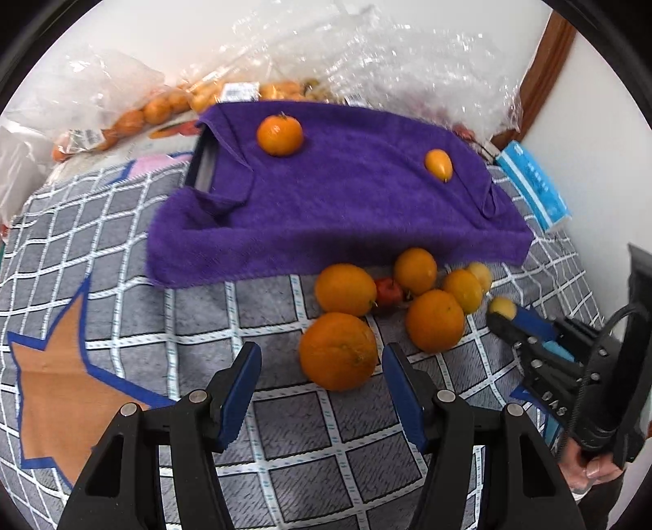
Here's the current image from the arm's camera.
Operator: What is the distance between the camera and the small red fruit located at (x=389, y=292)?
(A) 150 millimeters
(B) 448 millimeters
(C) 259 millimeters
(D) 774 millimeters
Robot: A
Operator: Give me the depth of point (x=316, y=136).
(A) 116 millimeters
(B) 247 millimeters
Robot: B
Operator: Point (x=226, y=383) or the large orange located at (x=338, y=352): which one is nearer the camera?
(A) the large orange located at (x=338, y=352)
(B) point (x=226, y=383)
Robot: B
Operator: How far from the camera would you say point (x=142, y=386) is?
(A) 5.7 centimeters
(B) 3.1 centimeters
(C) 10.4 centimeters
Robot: C
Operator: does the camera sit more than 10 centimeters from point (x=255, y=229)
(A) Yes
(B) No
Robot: A
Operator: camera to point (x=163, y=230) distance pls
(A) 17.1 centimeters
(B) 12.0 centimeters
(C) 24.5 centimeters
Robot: B
